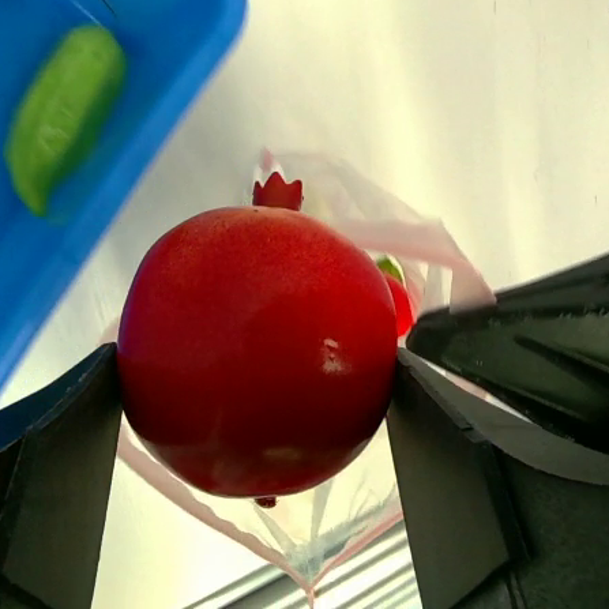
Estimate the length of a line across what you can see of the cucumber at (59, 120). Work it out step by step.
Physical size ≈ 12.0 cm
Edges: (18, 193), (110, 32)
Apparent size = √((110 − 18)² + (193 − 32)²) = 185 px
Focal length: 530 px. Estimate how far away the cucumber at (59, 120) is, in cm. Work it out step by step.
Depth = focal length × physical size ÷ apparent size = 530 × 12.0 ÷ 185 = 34.4 cm
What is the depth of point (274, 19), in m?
0.45
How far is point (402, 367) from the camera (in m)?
0.13
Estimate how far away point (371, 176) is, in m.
0.51
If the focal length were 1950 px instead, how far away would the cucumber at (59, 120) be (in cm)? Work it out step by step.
Depth = focal length × physical size ÷ apparent size = 1950 × 12.0 ÷ 185 = 126.5 cm
